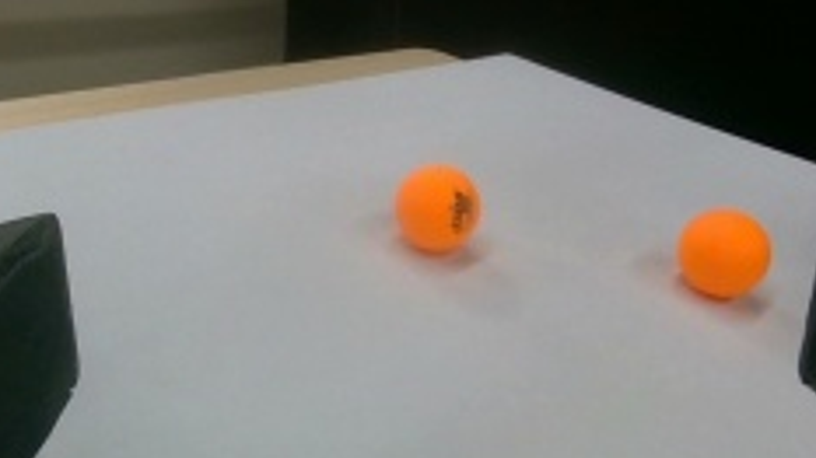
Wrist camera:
In reality, the orange table tennis ball at (x=436, y=194) is 3.6 centimetres wide.
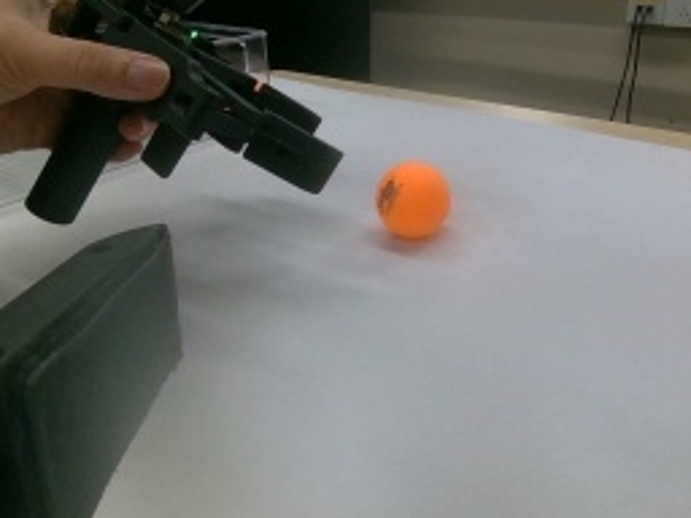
In reality, the orange ball at (x=414, y=190) is 3.7 centimetres wide.
